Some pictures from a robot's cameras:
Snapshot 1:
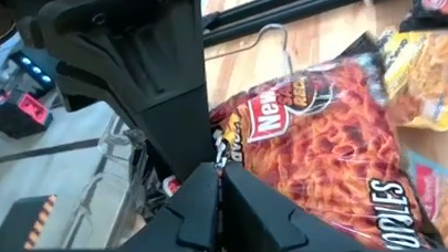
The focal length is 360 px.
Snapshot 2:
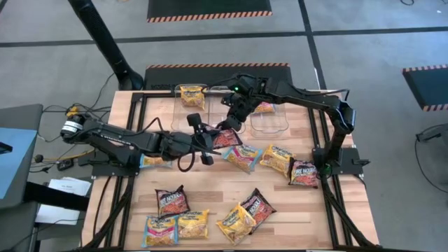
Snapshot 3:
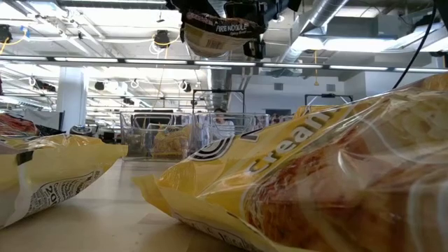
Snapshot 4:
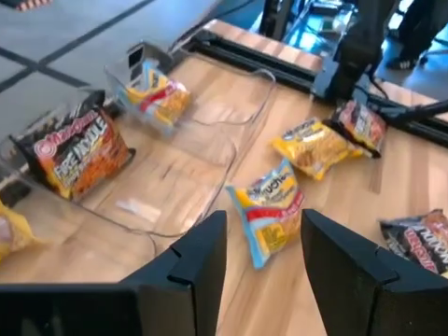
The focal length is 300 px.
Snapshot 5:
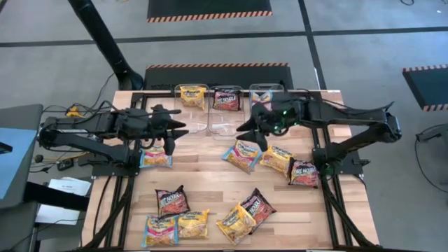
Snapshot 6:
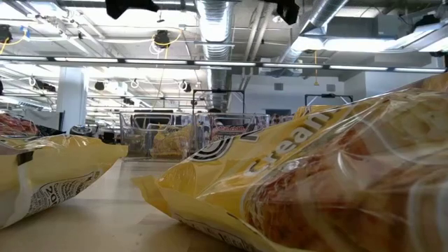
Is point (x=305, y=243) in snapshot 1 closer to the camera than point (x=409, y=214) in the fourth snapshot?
yes
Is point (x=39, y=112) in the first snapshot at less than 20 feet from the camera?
yes
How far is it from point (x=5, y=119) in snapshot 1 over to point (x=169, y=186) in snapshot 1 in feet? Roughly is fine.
10 feet
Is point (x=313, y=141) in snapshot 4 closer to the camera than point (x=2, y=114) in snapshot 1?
yes
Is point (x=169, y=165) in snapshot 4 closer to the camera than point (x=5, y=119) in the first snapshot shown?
yes
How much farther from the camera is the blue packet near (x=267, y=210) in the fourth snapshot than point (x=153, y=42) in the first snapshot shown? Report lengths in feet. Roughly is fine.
1 foot
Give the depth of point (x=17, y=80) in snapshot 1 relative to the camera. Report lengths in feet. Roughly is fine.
10 feet
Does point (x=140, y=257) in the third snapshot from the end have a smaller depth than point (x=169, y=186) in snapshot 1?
no
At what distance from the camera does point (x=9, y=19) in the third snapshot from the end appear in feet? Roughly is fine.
7 feet
